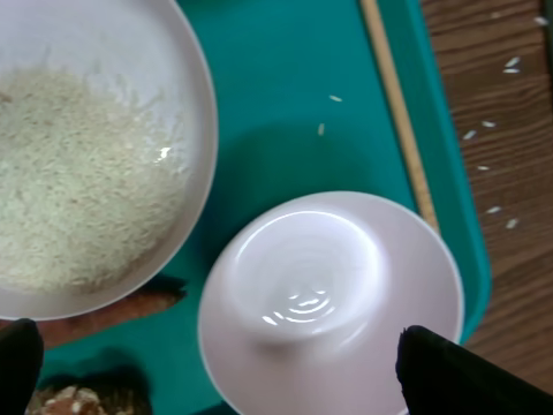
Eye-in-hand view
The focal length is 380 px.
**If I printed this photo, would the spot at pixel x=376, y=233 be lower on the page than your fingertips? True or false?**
False.

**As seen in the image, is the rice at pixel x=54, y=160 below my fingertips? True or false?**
False.

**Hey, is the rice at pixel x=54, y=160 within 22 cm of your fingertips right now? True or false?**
True.

